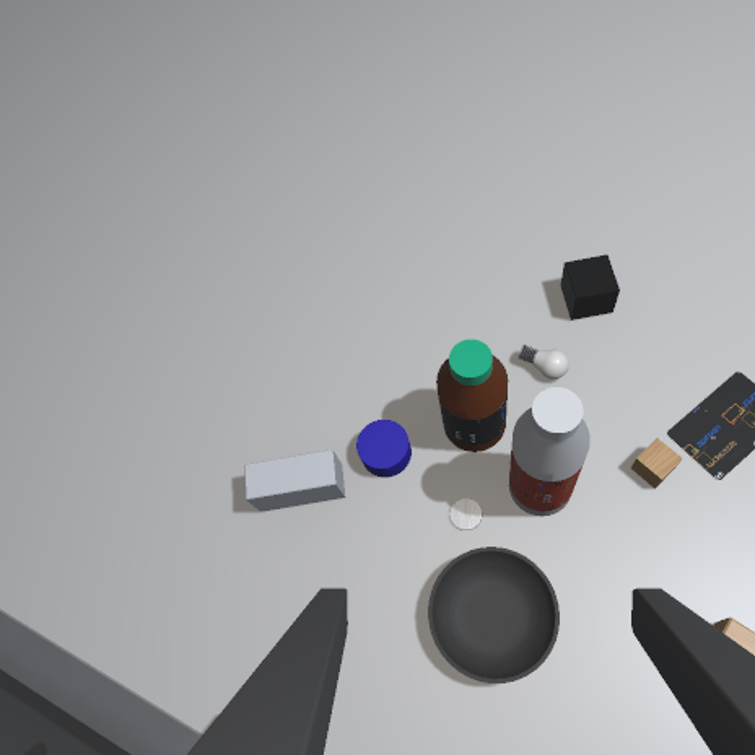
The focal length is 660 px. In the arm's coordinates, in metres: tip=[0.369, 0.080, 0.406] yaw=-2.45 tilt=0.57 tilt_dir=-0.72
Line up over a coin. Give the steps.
Coin: pixel (466, 514)
Going straight down, the gripper lands at: (490, 672)
Offset right in the image: about -0.013 m
Offset up in the image: about 0.116 m
Image right, in the arm's axes = (cos(yaw), sin(yaw)) = (cos(-2.45), sin(-2.45)) = (-0.770, -0.638)
Image up, in the arm's axes = (-sin(yaw), cos(yaw)) = (0.638, -0.770)
Move = offset right * image right + offset up * image up = -0.013 * (-0.770, -0.638) + 0.116 * (0.638, -0.770) = (0.084, -0.081) m
New position = tip + move = (0.369, 0.080) + (0.084, -0.081) = (0.453, -0.001) m
Length of the move = sqrt(0.084^2 + (-0.081)^2) = 0.117 m
Already lined up (within 0.02 m)? 0.117 >= 0.02, so no
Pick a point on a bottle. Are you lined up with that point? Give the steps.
Bottle: pixel (549, 453)
Going straight down, the gripper lands at: (490, 672)
Offset right in the image: about 0.043 m
Offset up in the image: about 0.121 m
Image right, in the arm's axes = (cos(yaw), sin(yaw)) = (cos(-2.45), sin(-2.45)) = (-0.770, -0.638)
Image up, in the arm's axes = (-sin(yaw), cos(yaw)) = (0.638, -0.770)
Move = offset right * image right + offset up * image up = 0.043 * (-0.770, -0.638) + 0.121 * (0.638, -0.770) = (0.044, -0.121) m
New position = tip + move = (0.369, 0.080) + (0.044, -0.121) = (0.413, -0.041) m
Length of the move = sqrt(0.044^2 + (-0.121)^2) = 0.129 m
Lined up (within 0.02 m)? 0.129 >= 0.02, so no
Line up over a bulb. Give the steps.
Bulb: pixel (545, 362)
Going straight down, the gripper lands at: (490, 672)
Offset right in the image: about 0.059 m
Offset up in the image: about 0.238 m
Image right, in the arm's axes = (cos(yaw), sin(yaw)) = (cos(-2.45), sin(-2.45)) = (-0.770, -0.638)
Image up, in the arm's axes = (-sin(yaw), cos(yaw)) = (0.638, -0.770)
Move = offset right * image right + offset up * image up = 0.059 * (-0.770, -0.638) + 0.238 * (0.638, -0.770) = (0.106, -0.221) m
New position = tip + move = (0.369, 0.080) + (0.106, -0.221) = (0.475, -0.141) m
Length of the move = sqrt(0.106^2 + (-0.221)^2) = 0.245 m
Already lined up (within 0.02 m)? 0.245 >= 0.02, so no
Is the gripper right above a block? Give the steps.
Block: pixel (295, 480)
Going straight down, the gripper lands at: (490, 672)
Offset right in the image: about -0.144 m
Offset up in the image: about 0.137 m
Image right, in the arm's axes = (cos(yaw), sin(yaw)) = (cos(-2.45), sin(-2.45)) = (-0.770, -0.638)
Image up, in the arm's axes = (-sin(yaw), cos(yaw)) = (0.638, -0.770)
Move = offset right * image right + offset up * image up = -0.144 * (-0.770, -0.638) + 0.137 * (0.638, -0.770) = (0.198, -0.014) m
New position = tip + move = (0.369, 0.080) + (0.198, -0.014) = (0.567, 0.066) m
Length of the move = sqrt(0.198^2 + (-0.014)^2) = 0.198 m
Lined up (within 0.02 m)? 0.198 >= 0.02, so no
